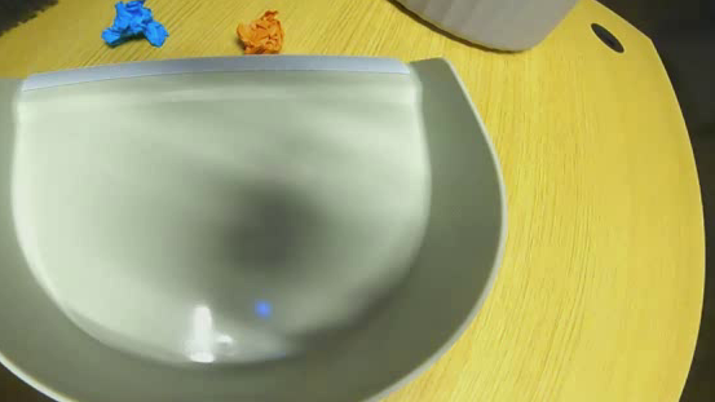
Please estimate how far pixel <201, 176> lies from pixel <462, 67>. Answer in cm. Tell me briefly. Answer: roughly 23.4 cm
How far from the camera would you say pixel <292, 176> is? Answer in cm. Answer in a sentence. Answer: It's about 15.9 cm away.
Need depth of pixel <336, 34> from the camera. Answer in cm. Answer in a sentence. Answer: Pixel <336, 34> sits about 28.0 cm away.
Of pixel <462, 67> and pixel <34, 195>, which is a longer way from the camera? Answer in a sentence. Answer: The farther one is pixel <462, 67>.
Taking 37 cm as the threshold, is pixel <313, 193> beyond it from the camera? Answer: no
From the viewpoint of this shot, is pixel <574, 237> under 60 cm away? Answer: yes
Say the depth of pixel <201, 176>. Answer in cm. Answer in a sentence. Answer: I'd estimate 15.1 cm.
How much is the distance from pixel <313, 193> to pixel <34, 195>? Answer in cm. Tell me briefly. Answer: About 11.5 cm apart.
